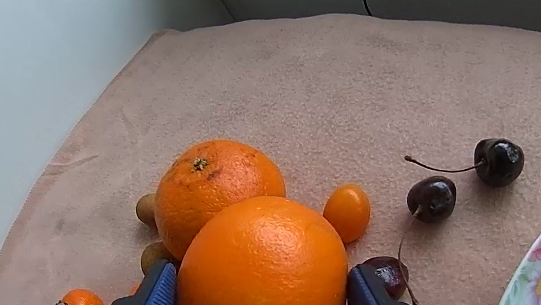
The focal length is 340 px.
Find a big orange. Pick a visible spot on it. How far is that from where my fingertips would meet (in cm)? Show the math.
Where the fingertips would meet: pixel (261, 276), depth ≈ 12.9 cm
Big orange: pixel (262, 284), depth ≈ 9.9 cm
Ahead = object depth − fingertip depth = 9.9 − 12.9 = -3.0 cm
Right of the fingertips ≈ 0.0 cm
Down from the fingertips ≈ -0.6 cm
Distance = √(ahead² + right² + down²) = √((-3.0)² + 0.0² + (-0.6)²) = 3.1 cm
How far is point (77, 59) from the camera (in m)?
0.380
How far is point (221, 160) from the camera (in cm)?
17.6
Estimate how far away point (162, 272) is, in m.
0.109
